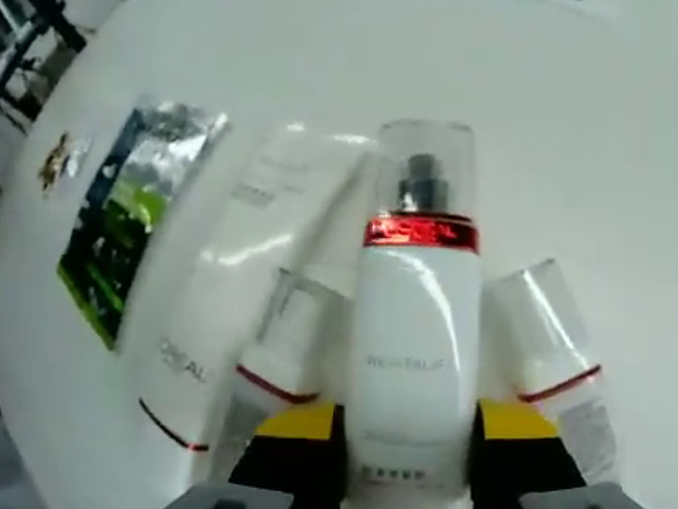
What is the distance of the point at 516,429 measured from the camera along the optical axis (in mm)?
77

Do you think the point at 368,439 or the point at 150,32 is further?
the point at 150,32

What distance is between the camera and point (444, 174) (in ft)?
0.339

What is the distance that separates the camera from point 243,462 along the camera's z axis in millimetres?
74

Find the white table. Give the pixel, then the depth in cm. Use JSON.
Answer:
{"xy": [649, 97], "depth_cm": 12.2}

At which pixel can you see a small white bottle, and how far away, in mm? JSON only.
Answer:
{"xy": [274, 347], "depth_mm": 122}

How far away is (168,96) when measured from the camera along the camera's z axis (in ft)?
0.760

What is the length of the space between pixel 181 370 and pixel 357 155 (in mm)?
125

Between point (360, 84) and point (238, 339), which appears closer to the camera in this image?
point (238, 339)

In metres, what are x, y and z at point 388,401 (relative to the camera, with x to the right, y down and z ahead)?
(0.012, 0.039, 0.087)

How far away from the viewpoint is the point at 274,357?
11.9cm

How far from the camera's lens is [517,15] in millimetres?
162

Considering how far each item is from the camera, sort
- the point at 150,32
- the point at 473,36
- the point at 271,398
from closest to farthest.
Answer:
the point at 271,398, the point at 473,36, the point at 150,32

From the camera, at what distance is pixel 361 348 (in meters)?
0.095

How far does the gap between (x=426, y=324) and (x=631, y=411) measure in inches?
4.09

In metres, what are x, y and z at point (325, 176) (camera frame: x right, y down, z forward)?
(-0.007, -0.037, 0.163)

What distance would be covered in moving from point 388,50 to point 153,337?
21.2 centimetres

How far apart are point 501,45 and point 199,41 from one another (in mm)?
246

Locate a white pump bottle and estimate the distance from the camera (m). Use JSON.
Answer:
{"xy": [412, 360], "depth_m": 0.088}

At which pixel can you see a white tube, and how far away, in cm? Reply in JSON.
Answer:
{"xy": [214, 311], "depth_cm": 13.5}

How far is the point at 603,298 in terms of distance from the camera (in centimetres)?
11.1
